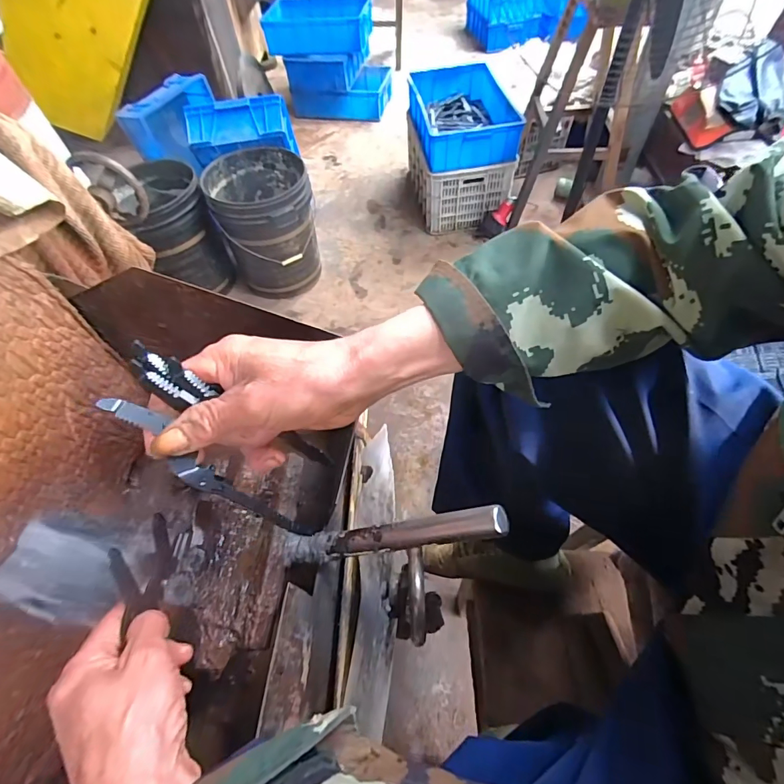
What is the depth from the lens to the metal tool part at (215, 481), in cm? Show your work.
Opposite edges: (125, 400), (293, 533)
True size parallel to the image plane: about 13.7 cm
Size in pixels = sqrt((293 - 125)^2 + (533 - 400)^2) = 214 px
Focal length: about 430 px
Depth = focal length * true size / size in pixels = 430 * 13.7 / 214 = 27.5 cm
